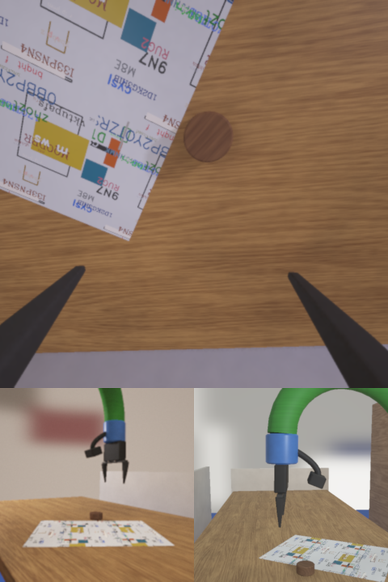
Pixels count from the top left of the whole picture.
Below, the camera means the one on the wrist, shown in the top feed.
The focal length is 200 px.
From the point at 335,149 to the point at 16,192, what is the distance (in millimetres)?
310

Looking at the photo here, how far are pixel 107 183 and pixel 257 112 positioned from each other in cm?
15.3

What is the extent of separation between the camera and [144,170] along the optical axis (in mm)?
192

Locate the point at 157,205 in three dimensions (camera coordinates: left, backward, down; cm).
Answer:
(3.8, -20.7, 1.2)

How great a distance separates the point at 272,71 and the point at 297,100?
0.101ft

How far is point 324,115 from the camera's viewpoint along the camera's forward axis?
0.178 metres

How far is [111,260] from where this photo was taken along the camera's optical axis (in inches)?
9.11

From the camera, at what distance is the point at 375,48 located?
0.528ft

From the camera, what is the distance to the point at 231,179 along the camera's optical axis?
197 mm

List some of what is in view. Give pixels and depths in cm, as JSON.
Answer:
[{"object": "cylinder", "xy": [208, 137], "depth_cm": 16.3}]

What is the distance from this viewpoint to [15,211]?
8.16 inches

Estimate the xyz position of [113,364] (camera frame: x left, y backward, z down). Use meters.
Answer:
(0.164, -0.401, 0.344)

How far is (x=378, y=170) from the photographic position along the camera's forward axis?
0.196 m

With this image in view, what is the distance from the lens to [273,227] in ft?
0.712
